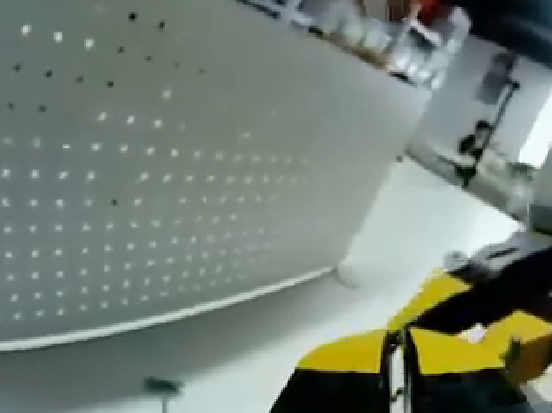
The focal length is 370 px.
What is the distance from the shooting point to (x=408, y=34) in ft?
12.08

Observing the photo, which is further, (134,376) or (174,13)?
(134,376)

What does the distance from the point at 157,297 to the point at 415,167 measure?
1.73m

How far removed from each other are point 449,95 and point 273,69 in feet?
17.13

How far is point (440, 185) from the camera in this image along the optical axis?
5.708 ft

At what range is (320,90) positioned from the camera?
405 millimetres

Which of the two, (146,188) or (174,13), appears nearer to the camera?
(174,13)

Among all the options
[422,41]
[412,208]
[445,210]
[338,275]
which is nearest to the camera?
[338,275]

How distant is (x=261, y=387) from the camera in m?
0.41

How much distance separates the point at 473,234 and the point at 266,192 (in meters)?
1.06

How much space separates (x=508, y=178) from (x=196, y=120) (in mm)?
3838

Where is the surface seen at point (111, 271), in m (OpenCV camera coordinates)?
(-0.173, 0.069, 0.356)

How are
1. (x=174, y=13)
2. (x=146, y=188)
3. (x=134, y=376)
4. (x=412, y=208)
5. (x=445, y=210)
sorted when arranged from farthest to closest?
1. (x=445, y=210)
2. (x=412, y=208)
3. (x=134, y=376)
4. (x=146, y=188)
5. (x=174, y=13)

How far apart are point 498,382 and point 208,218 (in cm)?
36.6

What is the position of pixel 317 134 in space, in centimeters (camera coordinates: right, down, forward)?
(4.9, -8.7, 44.7)

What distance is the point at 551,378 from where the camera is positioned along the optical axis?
0.97 m

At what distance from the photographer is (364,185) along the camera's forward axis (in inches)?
23.94

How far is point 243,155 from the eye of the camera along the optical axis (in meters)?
0.39

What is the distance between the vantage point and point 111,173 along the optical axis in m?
0.30

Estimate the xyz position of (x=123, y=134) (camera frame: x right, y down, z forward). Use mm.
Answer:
(-128, -52, 286)

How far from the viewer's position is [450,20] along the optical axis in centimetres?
404.9

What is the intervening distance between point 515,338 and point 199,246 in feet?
1.18

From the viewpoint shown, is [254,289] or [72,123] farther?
[254,289]
